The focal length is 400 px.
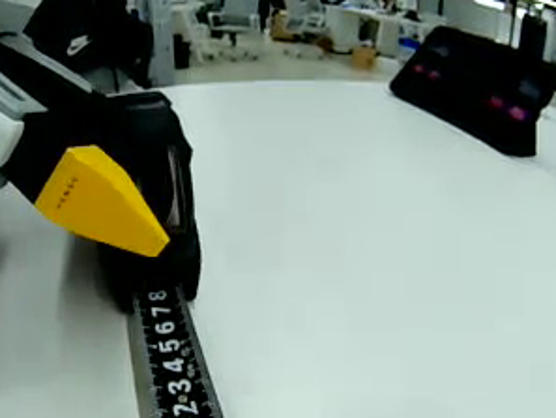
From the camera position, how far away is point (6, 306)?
0.17 m

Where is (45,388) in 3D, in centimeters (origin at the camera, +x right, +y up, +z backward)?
(-9.4, -7.5, -13.2)

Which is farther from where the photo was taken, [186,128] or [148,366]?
[186,128]

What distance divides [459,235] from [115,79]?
1.05 metres

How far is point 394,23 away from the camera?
418.2 cm

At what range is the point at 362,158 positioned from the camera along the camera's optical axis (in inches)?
14.30

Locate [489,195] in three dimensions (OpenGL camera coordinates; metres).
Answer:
(0.196, 0.015, -0.329)

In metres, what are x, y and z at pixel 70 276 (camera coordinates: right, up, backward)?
(-0.113, -0.037, -0.194)

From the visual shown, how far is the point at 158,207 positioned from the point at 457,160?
0.33 m

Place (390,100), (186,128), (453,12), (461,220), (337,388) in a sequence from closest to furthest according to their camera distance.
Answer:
(337,388)
(461,220)
(186,128)
(390,100)
(453,12)

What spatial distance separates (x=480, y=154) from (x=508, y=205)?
4.62 inches

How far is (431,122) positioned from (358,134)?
5.60 inches

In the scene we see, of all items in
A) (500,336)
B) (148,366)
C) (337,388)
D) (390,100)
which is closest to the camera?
(148,366)

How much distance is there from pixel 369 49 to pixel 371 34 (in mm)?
354

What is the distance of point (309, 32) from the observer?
469.5 centimetres

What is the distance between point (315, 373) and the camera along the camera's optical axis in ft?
0.52

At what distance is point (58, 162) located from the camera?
12.9cm

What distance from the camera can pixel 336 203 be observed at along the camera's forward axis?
28.7cm

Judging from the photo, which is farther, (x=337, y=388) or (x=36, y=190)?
(x=337, y=388)

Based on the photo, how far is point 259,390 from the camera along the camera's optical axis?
0.492ft

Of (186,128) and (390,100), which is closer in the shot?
(186,128)

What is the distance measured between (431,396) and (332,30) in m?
4.86

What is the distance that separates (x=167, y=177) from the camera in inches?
7.01
